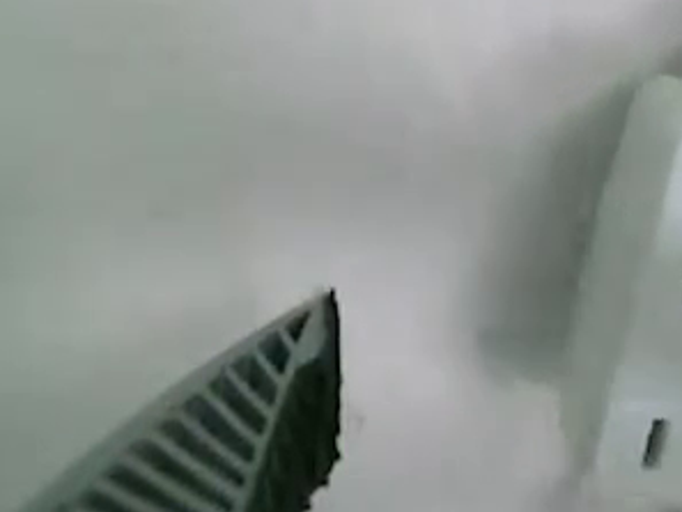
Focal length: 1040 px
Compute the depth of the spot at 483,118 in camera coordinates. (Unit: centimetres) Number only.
13.5
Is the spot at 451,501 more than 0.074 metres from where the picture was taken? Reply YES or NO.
YES
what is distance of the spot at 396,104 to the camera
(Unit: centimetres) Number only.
13.4
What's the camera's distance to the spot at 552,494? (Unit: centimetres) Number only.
16.8
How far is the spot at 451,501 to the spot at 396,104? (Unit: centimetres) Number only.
6.9
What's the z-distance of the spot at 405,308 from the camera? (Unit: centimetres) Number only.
15.0
